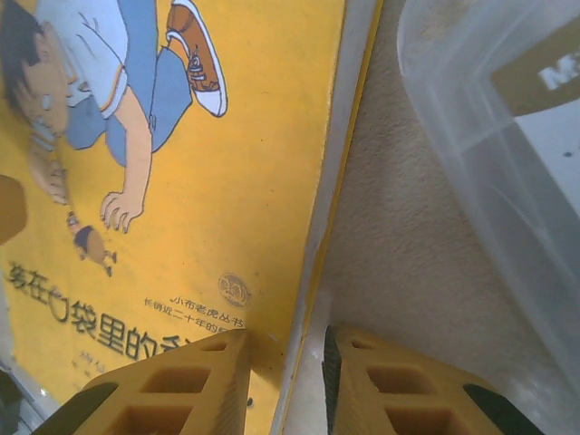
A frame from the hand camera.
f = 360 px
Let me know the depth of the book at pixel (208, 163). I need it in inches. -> 3.3in or so.
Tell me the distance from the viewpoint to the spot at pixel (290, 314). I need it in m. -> Depth: 0.085m.
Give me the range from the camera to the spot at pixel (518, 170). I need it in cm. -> 6.4cm.
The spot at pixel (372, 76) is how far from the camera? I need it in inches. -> Approximately 2.8in.
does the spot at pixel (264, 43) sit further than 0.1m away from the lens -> no
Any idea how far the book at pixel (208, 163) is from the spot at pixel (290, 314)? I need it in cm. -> About 4.1cm, straight-line.
